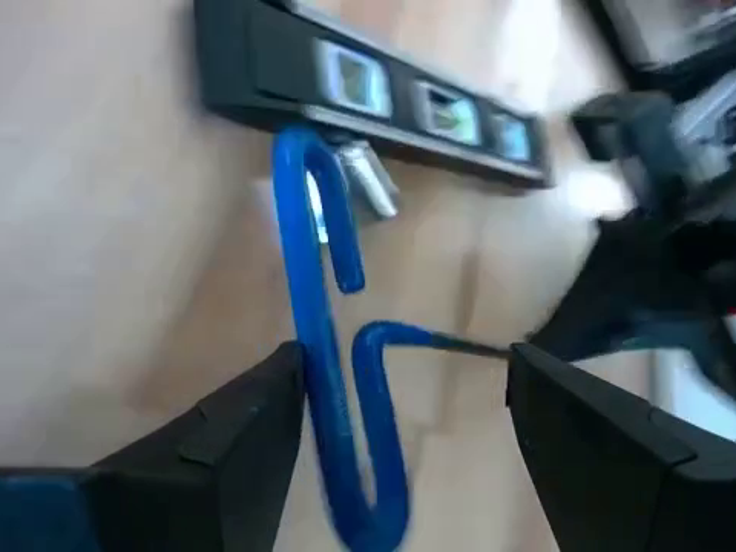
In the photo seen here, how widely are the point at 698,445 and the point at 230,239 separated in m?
0.119

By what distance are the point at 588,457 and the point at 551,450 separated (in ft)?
0.036

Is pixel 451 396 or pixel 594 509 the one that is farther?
pixel 451 396

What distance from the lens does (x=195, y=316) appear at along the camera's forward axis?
13.0cm

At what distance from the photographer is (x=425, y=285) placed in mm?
202

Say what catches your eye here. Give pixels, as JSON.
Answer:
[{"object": "blue T-handle hex key", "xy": [327, 328]}]

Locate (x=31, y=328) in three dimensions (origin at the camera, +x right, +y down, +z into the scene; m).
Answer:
(-0.070, 0.011, 0.103)

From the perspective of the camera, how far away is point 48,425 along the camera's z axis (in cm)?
10.2

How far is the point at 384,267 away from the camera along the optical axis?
0.606 ft

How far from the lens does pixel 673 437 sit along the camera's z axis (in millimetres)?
65

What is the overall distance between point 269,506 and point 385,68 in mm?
150

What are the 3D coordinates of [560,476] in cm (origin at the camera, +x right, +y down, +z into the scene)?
(3.2, 3.4, 8.3)

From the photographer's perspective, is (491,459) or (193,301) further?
(491,459)

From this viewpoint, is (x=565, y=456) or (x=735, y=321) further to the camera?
(x=735, y=321)

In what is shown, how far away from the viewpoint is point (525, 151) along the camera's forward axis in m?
0.250

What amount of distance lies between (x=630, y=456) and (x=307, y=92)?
125mm

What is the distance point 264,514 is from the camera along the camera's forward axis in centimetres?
7.6

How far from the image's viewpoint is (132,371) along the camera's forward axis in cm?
11.6
